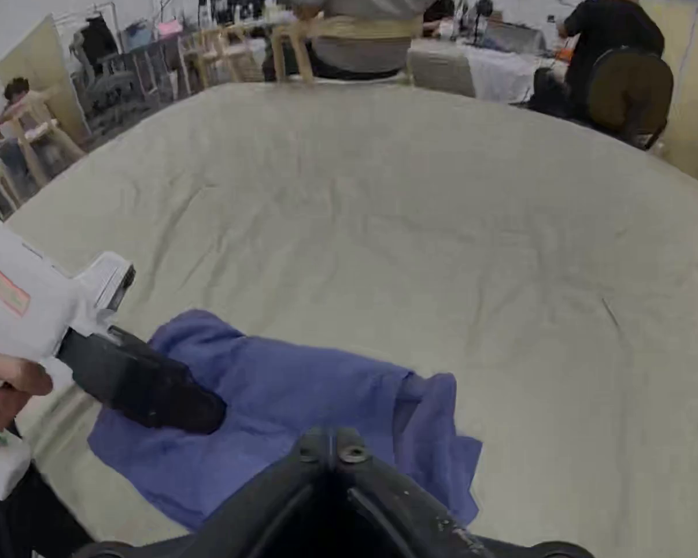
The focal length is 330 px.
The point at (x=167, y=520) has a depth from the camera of 17.6 cm.
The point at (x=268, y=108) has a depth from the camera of 76.3 cm.
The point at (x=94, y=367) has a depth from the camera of 15.2 cm.
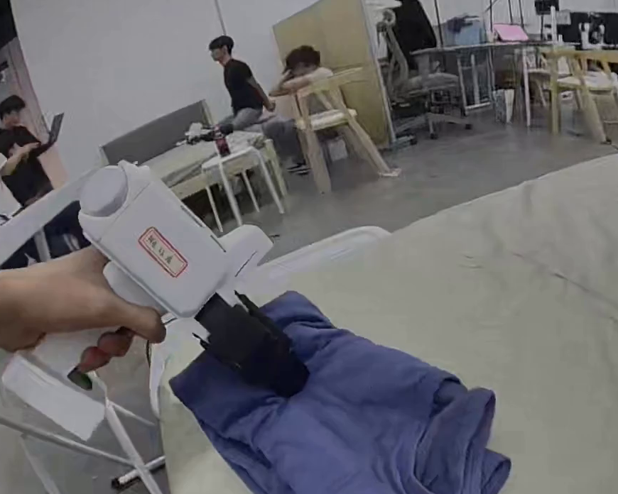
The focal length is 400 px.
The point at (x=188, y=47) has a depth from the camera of 394.9 cm.
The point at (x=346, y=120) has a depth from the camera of 250.0 cm.
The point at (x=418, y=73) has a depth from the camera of 322.8 cm.
